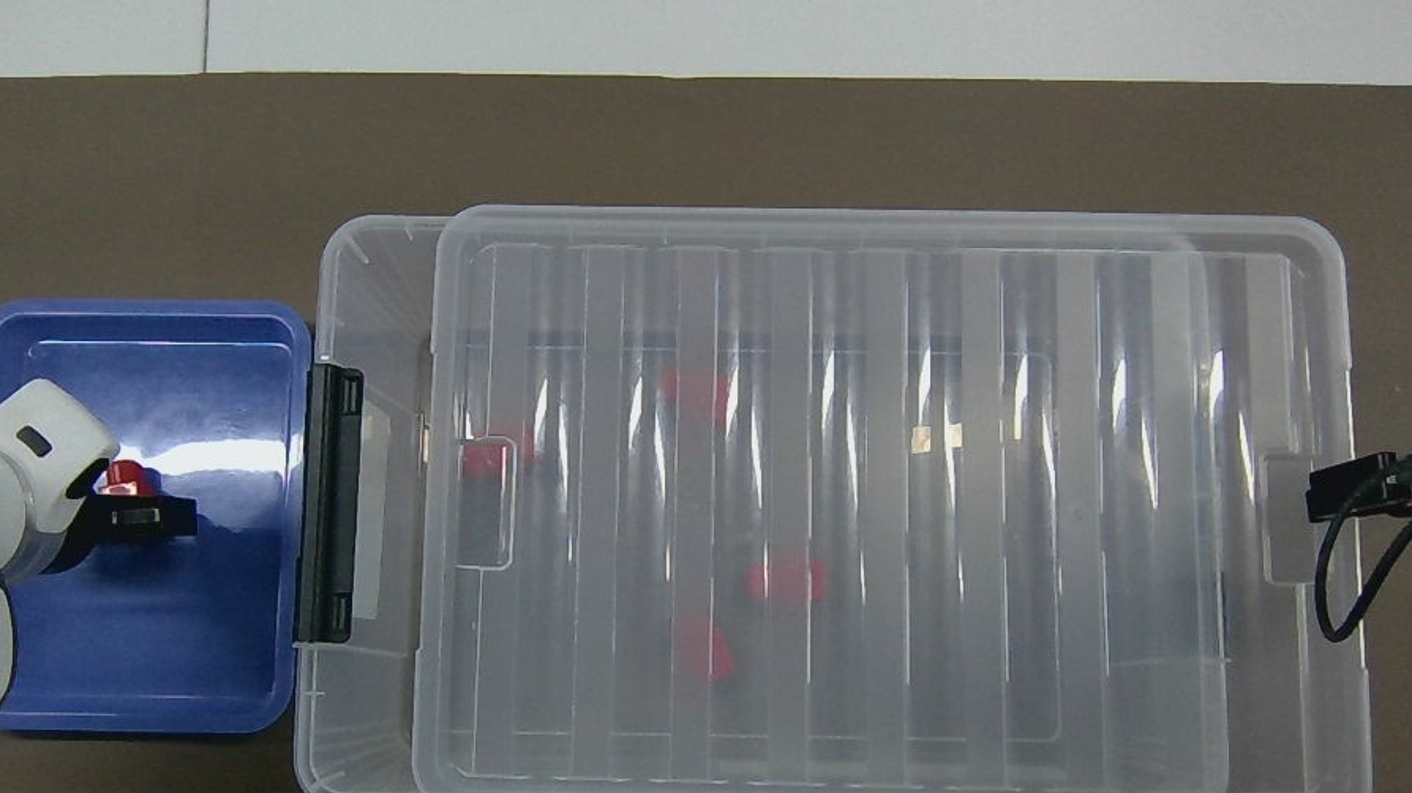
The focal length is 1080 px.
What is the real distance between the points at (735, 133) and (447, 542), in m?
0.444
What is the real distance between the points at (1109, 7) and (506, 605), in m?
0.724
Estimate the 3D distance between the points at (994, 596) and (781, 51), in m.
0.512
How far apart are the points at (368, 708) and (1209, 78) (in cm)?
85.3
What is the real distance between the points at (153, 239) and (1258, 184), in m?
0.905
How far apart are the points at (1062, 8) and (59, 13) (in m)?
0.846
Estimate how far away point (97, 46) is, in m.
0.911
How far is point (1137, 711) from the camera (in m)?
0.663
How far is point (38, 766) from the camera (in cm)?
83.5
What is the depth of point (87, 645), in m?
0.842
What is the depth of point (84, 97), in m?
0.897
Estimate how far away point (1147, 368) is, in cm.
68.7
